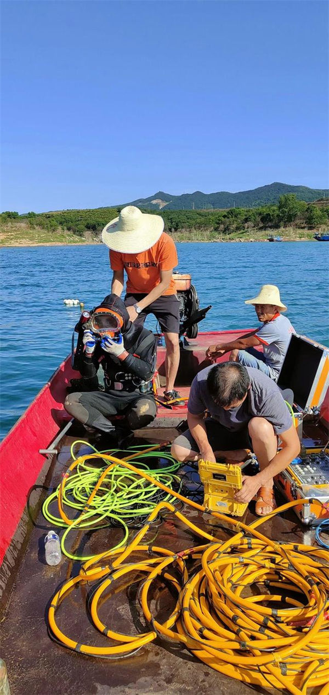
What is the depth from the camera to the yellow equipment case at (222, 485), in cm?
277.5
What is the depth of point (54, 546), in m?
2.576
